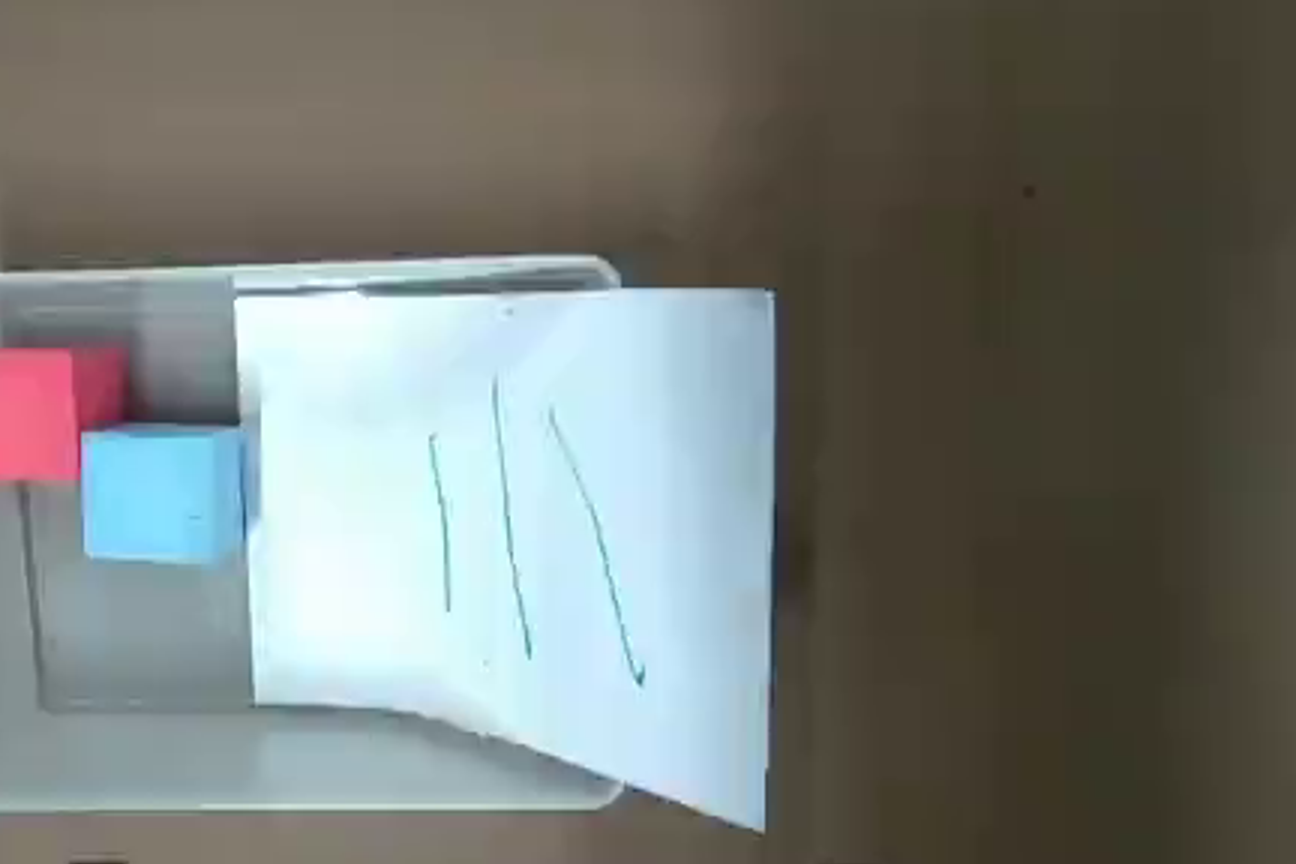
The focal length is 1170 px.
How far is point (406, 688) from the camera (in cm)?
61.4
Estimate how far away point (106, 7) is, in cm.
56.5
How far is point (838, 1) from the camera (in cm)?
55.1
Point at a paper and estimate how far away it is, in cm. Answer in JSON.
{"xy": [514, 493], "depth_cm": 56.0}
